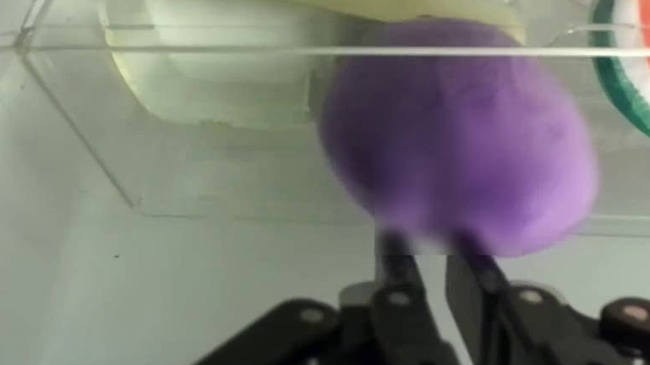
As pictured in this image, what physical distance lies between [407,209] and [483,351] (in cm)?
4.7

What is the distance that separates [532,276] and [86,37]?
0.636 ft

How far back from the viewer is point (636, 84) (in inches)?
7.94

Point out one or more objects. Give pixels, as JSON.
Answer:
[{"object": "clear strip", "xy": [224, 49]}]

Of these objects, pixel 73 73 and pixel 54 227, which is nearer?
pixel 73 73

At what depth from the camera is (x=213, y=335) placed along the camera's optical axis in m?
0.258

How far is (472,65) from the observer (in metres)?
0.178

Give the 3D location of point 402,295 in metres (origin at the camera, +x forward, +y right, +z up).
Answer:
(0.129, 0.016, -0.023)

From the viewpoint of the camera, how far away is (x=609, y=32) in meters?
0.194

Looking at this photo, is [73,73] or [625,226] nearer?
[73,73]

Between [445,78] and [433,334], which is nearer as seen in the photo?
[433,334]

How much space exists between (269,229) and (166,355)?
69 mm

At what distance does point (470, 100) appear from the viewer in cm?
17.5

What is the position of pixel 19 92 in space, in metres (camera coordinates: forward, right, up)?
(0.230, -0.114, 0.034)

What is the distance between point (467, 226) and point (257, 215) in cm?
13.1

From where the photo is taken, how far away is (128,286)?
27.4 cm

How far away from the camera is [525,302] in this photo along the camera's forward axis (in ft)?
0.416

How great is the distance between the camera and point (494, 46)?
17.8 centimetres
